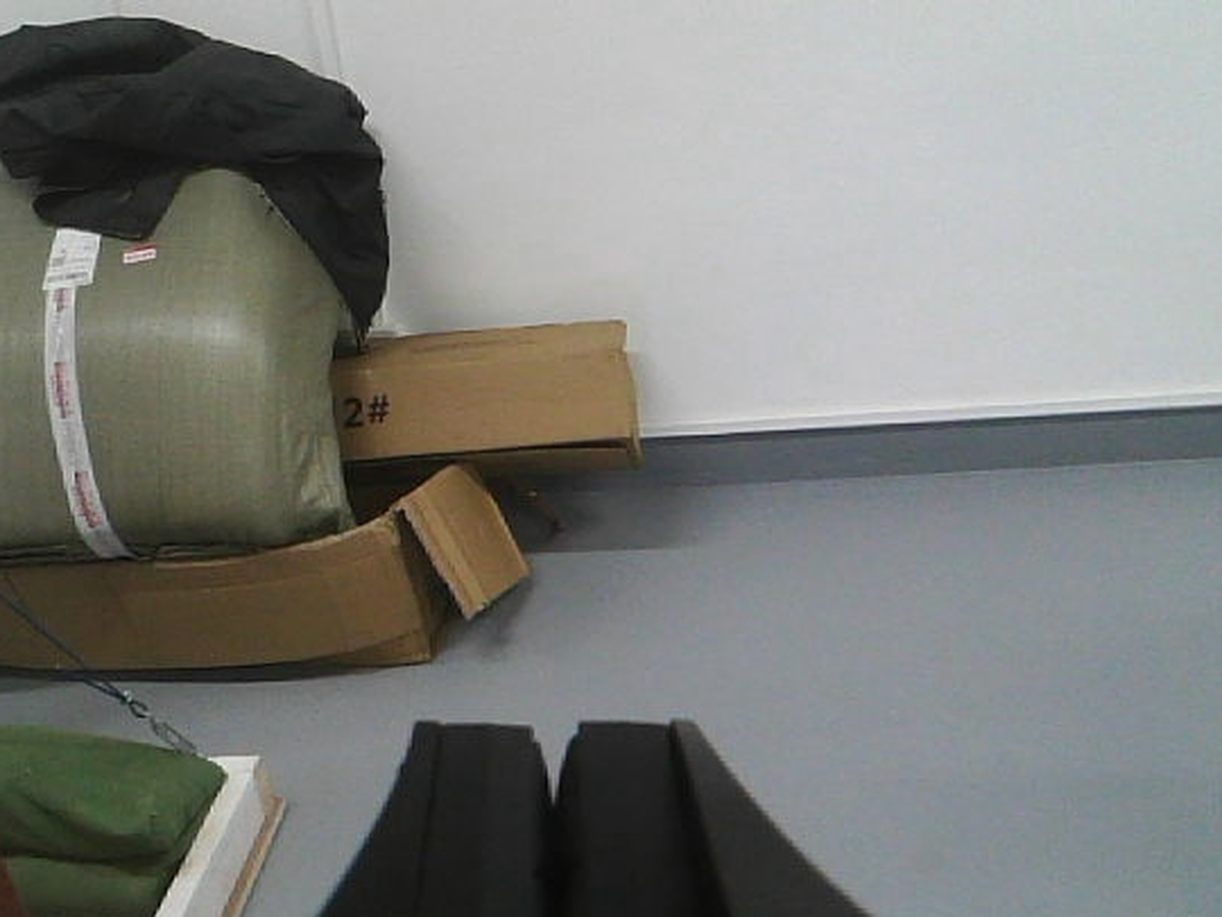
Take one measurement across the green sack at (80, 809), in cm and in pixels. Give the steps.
True size ~ 14.5 cm
Edges: (74, 858), (89, 737)
Size in the image = sqrt((89 - 74)**2 + (858 - 737)**2) = 122 px
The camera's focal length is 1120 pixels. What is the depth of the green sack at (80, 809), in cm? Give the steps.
Distance from the camera = focal length * true size / size in the image = 1120 * 14.5 / 122 = 133.1 cm
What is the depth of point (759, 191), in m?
1.89
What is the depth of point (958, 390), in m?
2.02
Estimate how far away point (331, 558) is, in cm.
160.9
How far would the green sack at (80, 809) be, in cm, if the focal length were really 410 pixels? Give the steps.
Distance from the camera = focal length * true size / size in the image = 410 * 14.5 / 122 = 48.7 cm
